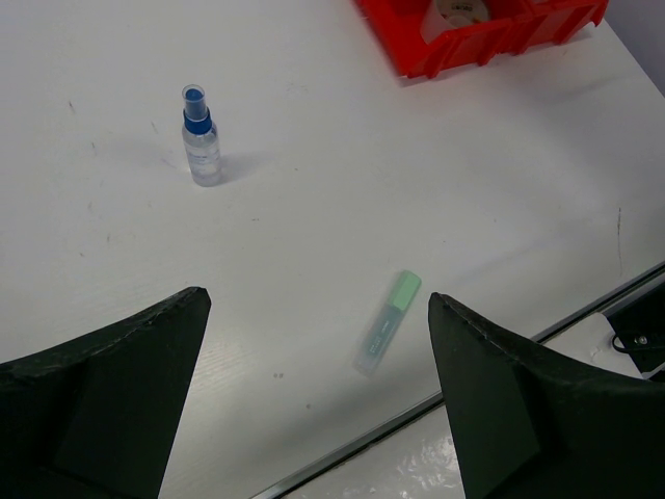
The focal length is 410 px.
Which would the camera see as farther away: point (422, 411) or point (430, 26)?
point (430, 26)
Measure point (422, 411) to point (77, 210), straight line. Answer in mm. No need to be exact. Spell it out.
three hundred ninety-three millimetres
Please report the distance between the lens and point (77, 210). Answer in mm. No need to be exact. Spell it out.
three hundred ninety-seven millimetres
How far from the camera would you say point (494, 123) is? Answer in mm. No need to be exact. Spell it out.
five hundred forty-one millimetres
